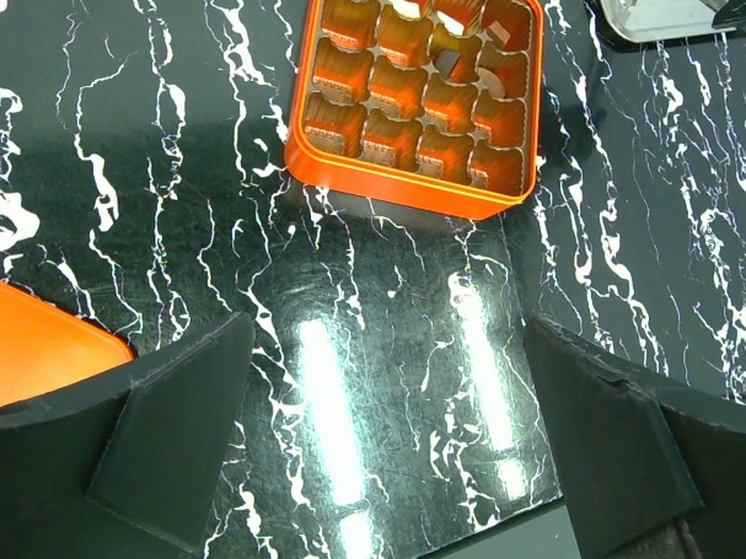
[INFO] the orange lid at (53,350) approach-axis distance ahead of gripper (inches): 2.6
[INFO] the orange lid at (53,350) horizontal side vs hand: left
